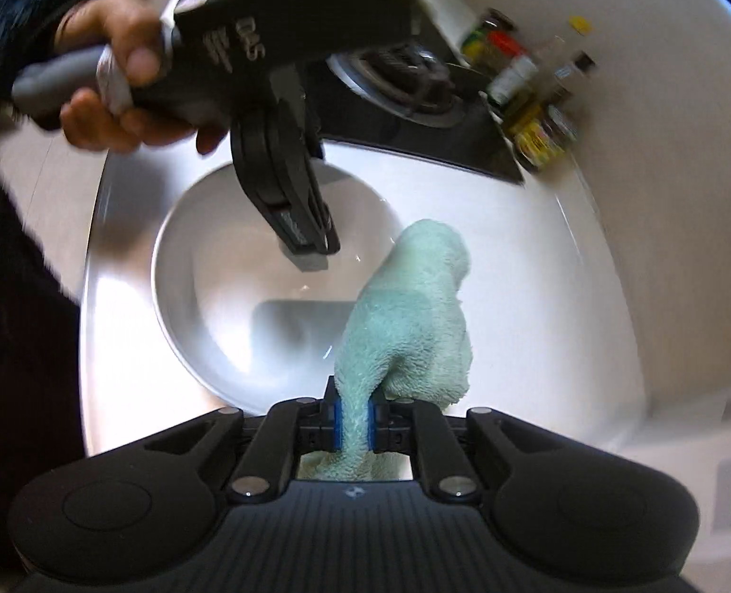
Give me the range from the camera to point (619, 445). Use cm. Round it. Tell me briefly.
Maybe 29 centimeters.
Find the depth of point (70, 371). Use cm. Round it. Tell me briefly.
The depth is 18 centimeters.
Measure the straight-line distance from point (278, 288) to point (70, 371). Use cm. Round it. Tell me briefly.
Around 17 centimeters.
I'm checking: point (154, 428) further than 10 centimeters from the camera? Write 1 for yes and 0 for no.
1
